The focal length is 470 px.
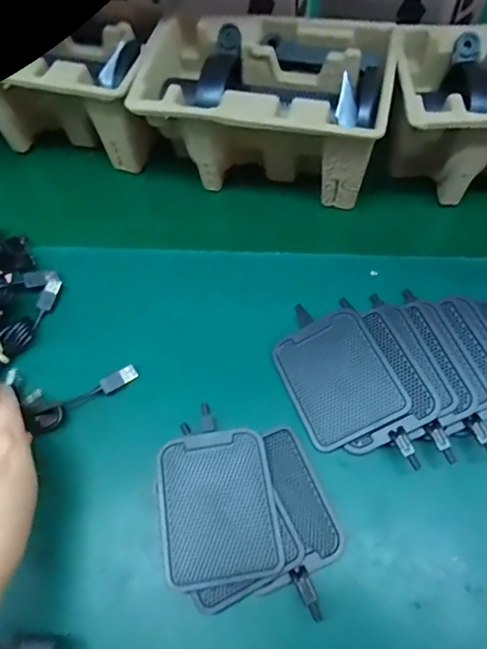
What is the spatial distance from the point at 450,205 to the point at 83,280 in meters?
0.364

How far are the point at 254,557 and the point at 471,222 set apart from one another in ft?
1.236

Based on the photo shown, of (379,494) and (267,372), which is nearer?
(379,494)

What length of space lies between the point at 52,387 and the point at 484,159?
16.66 inches

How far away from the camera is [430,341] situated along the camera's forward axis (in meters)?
0.367

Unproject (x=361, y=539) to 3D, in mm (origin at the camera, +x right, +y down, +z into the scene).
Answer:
(82, 150, 327)

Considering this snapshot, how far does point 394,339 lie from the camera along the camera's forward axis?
1.218 feet

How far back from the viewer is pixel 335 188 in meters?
0.450

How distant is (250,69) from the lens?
44.9cm

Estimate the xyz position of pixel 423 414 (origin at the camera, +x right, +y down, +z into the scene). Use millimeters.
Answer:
(131, 66, 343)

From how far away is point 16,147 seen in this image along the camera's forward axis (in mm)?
534

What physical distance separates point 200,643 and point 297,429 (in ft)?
0.514

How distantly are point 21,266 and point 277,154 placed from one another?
26.7 cm

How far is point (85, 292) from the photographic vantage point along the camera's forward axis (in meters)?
0.430

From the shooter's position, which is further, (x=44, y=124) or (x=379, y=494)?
(x=44, y=124)

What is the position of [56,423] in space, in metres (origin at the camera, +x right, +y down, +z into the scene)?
(-0.148, 0.079, 0.372)

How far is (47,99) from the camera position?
48.2cm

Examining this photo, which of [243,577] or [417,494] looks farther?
[417,494]

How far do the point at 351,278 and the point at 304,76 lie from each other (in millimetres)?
205

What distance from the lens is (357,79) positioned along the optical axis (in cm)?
43.7

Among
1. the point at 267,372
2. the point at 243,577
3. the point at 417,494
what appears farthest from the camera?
the point at 267,372

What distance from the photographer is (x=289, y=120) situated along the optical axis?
39.6cm

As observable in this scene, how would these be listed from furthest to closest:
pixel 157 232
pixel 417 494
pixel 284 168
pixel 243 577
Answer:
pixel 157 232, pixel 284 168, pixel 417 494, pixel 243 577
